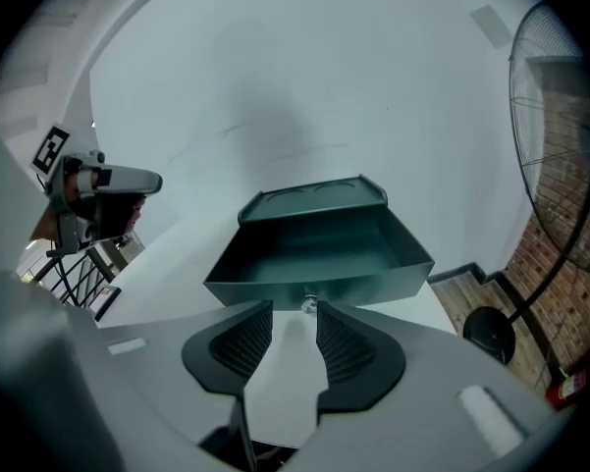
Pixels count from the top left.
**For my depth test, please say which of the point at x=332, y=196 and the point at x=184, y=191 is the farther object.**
the point at x=184, y=191

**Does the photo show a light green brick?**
no

